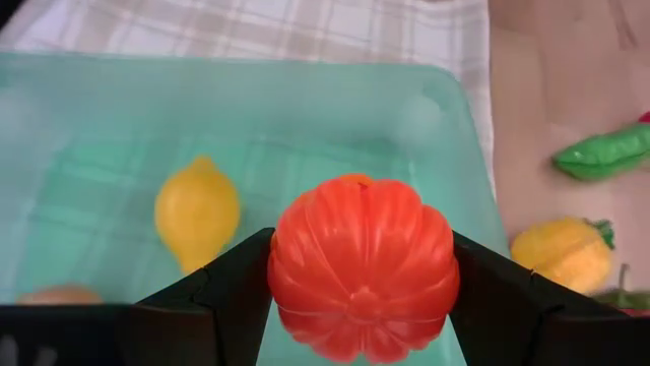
Query: Sorting by position in the frame with the lowest in the image listed first, which of the orange pumpkin-shaped fruit located at 364,279 or the yellow fruit located at 197,203 comes first?
Result: The orange pumpkin-shaped fruit
Query: Suppose a light puff of air blows the orange pumpkin-shaped fruit located at 364,279 slightly toward the camera's right. Do the orange pumpkin-shaped fruit located at 364,279 and the yellow fruit located at 197,203 end up closer together or further apart?
Result: Further apart
Query: Does reaching the yellow fruit located at 197,203 with the camera take a longer move than reaching the orange pumpkin-shaped fruit located at 364,279?
Result: Yes
Query: If a robot that mixes up left and right were told to grab the one on the right in this view, which of the yellow fruit located at 197,203 or the orange pumpkin-shaped fruit located at 364,279 would it grab?
Result: The yellow fruit
Query: If a torch held at the camera lights two identical objects, which ends up lit more weakly, the yellow fruit located at 197,203 or the orange pumpkin-shaped fruit located at 364,279?
Result: The yellow fruit
Query: Which of the yellow fruit located at 197,203 or the orange pumpkin-shaped fruit located at 364,279 sits with a smaller gap to the image's upper border?
Result: The yellow fruit
